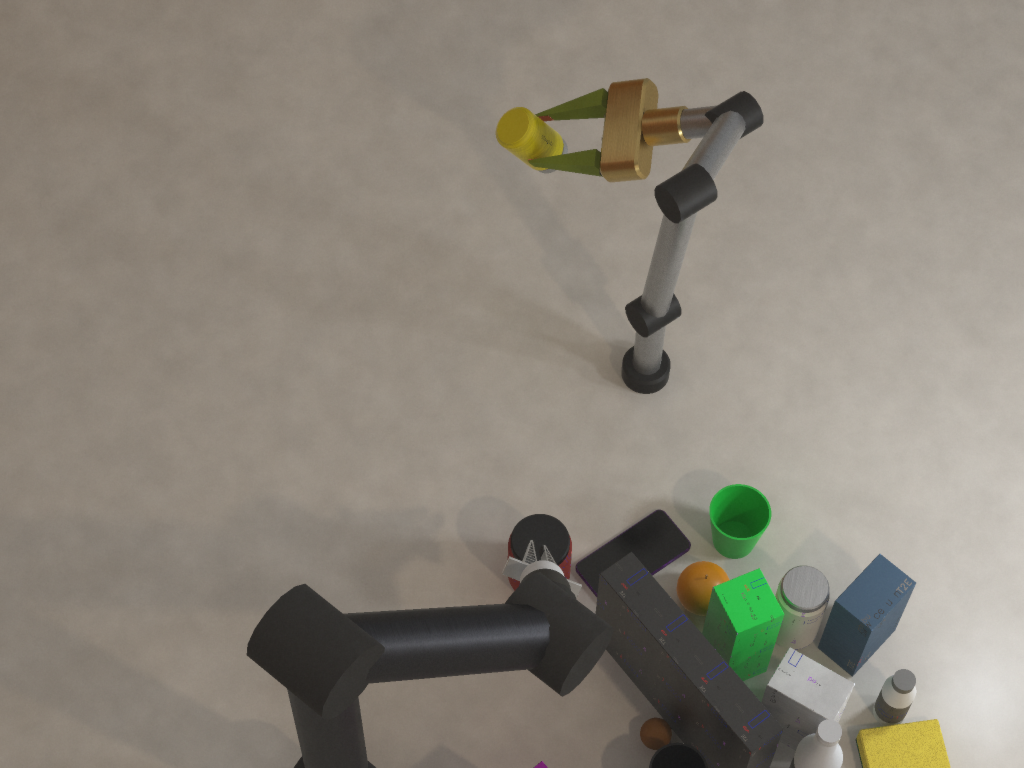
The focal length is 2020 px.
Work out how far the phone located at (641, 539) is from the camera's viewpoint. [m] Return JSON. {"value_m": 2.87}
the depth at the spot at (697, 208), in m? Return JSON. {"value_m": 2.54}
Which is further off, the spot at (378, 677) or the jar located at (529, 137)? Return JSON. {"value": "jar located at (529, 137)"}
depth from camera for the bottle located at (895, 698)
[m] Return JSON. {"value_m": 2.66}
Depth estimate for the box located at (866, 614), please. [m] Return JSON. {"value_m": 2.64}
